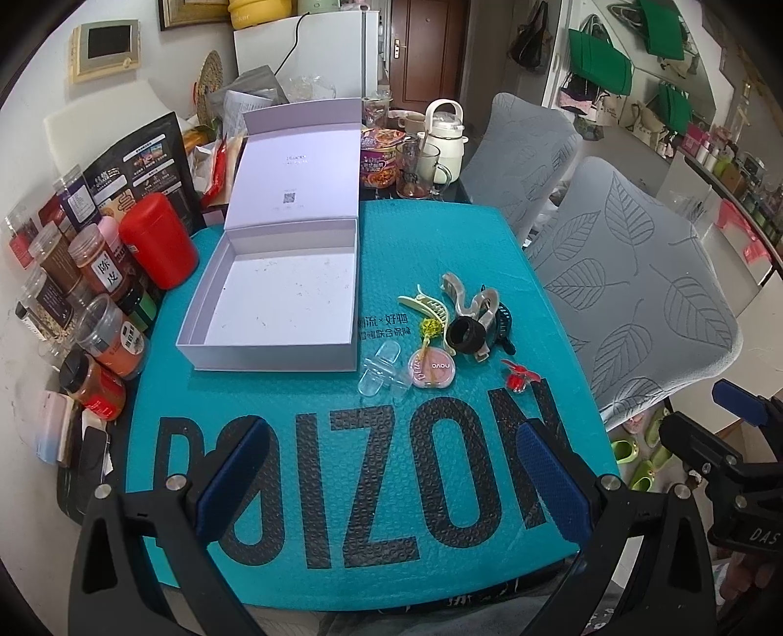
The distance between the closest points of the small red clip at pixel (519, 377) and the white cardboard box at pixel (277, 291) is 6.7 in.
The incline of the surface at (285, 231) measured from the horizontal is 86°.
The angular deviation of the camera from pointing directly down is 37°.
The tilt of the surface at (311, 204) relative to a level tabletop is 27°.
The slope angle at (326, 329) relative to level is 1°.
